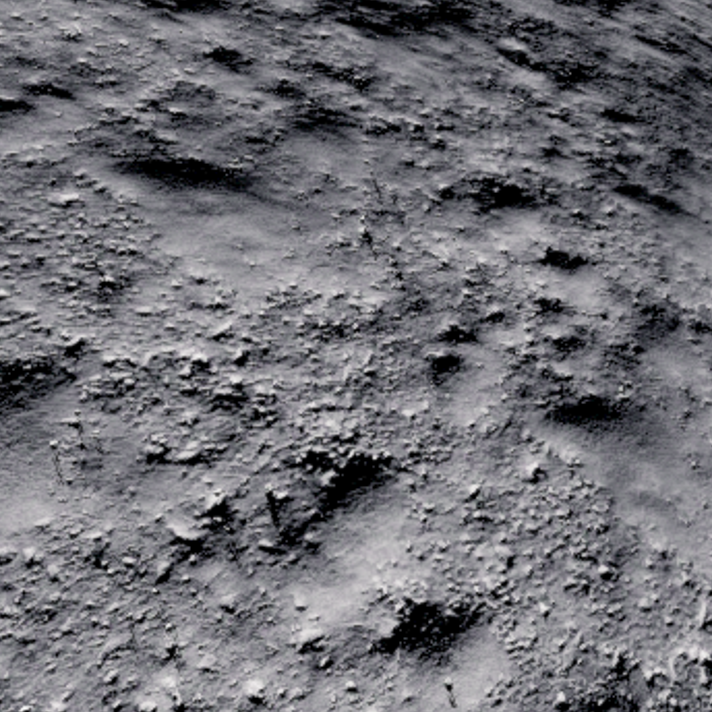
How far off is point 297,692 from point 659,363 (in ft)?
14.7

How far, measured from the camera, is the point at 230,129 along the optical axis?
6.35 meters

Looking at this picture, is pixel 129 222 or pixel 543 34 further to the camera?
pixel 543 34

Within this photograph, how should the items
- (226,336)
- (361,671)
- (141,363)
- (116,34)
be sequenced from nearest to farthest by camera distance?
1. (361,671)
2. (141,363)
3. (226,336)
4. (116,34)

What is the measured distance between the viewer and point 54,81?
5981 mm

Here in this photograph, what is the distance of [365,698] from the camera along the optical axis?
3.89 metres

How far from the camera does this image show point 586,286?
666 centimetres

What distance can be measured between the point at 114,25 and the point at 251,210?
2.64 m

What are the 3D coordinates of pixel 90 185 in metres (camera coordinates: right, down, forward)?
(-2.05, -1.39, 5.46)

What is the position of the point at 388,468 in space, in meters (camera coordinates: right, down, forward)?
(0.26, 0.76, 4.75)

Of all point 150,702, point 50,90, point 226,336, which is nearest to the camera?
point 150,702

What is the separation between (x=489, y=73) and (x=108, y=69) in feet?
16.4

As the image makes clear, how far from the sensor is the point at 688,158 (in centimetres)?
946

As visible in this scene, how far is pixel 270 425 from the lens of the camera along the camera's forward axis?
4.69 m

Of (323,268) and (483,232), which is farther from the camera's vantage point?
(483,232)

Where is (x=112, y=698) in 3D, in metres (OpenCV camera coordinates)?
(-1.13, 1.62, 3.63)

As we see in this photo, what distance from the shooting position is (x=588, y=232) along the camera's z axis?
727 cm

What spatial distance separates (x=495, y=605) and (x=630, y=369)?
284 centimetres

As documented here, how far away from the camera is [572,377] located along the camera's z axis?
5797 millimetres

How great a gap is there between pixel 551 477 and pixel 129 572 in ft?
9.70

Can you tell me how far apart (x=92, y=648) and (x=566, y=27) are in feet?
37.1

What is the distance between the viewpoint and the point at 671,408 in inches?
236

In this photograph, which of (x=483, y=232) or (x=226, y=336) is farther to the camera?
(x=483, y=232)
